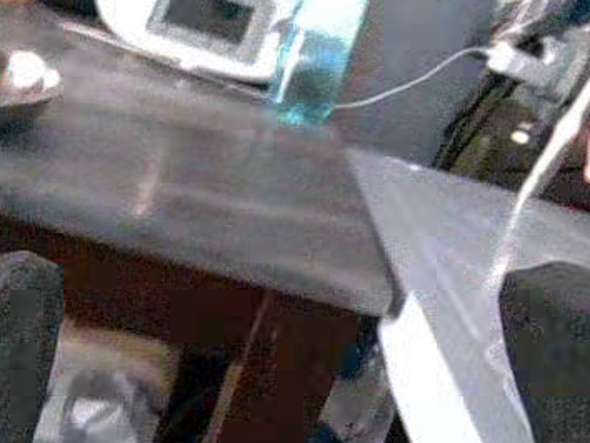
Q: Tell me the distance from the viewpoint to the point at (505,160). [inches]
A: approximately 31.8in
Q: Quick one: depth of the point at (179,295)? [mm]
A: approximately 398mm
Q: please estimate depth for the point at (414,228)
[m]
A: approximately 0.510m
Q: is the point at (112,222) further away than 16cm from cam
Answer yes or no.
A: yes
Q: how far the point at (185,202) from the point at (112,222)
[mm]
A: approximately 60mm
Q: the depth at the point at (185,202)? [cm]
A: approximately 41.7cm
